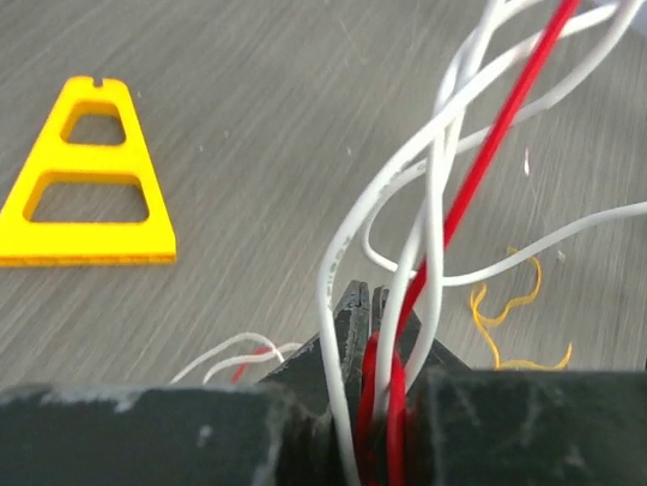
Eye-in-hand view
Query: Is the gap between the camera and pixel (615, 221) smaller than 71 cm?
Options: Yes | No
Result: Yes
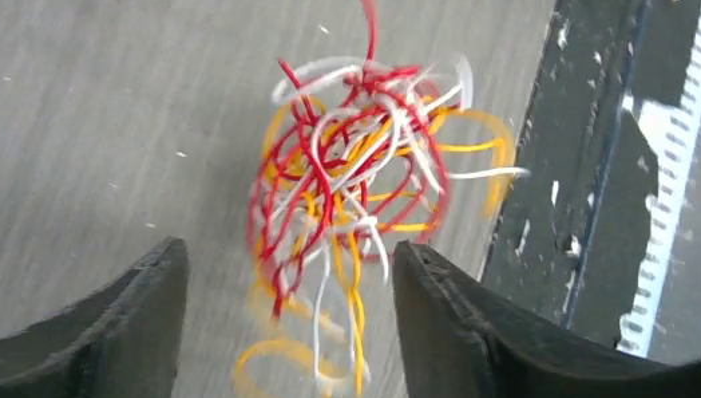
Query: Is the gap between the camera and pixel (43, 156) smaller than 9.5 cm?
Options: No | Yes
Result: No
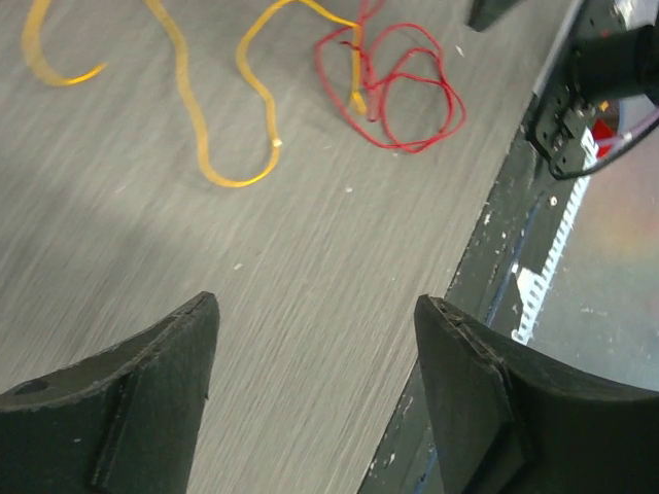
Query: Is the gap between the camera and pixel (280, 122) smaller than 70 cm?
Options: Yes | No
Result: Yes
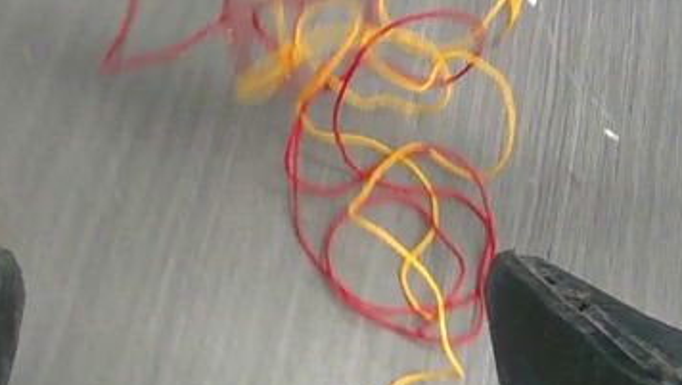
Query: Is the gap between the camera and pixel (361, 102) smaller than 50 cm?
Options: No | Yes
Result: Yes
